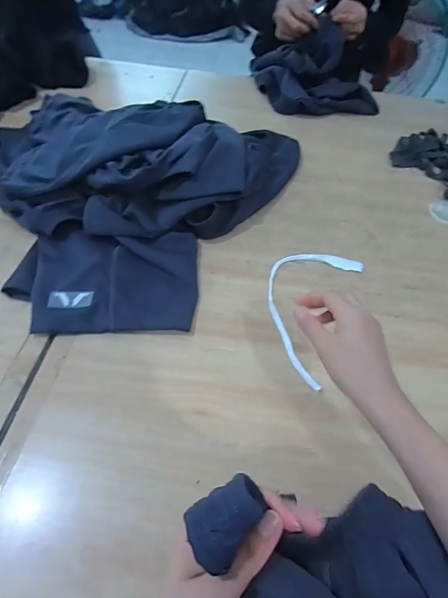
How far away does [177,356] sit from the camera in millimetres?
466

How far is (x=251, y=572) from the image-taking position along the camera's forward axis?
0.216 meters

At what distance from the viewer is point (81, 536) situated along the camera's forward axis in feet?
1.146

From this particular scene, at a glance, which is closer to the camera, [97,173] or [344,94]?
[97,173]

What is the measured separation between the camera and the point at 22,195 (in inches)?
22.37

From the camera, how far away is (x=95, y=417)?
40.9cm

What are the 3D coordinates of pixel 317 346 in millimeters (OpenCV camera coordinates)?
(88, 44, 339)

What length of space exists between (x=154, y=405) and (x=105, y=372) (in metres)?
0.074

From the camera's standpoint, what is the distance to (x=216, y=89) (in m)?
0.954

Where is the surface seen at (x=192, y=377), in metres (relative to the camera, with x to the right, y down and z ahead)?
(-0.039, 0.098, 0.453)

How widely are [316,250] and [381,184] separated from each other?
0.896 feet

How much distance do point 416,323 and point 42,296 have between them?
52.9 cm

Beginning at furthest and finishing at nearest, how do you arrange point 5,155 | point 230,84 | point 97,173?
point 230,84 → point 5,155 → point 97,173

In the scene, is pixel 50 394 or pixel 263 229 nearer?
pixel 50 394

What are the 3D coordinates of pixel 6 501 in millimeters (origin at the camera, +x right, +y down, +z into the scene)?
(-219, 203, 365)

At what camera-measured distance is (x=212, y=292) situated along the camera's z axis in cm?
53.8

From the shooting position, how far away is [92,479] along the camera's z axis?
14.83 inches

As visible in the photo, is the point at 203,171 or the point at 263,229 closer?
the point at 203,171

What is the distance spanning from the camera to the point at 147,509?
14.18 inches

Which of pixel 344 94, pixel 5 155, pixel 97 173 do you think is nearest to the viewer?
pixel 97 173

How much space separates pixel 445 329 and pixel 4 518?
582 mm

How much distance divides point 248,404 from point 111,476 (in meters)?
0.170

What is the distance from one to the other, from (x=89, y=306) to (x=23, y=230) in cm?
20.5
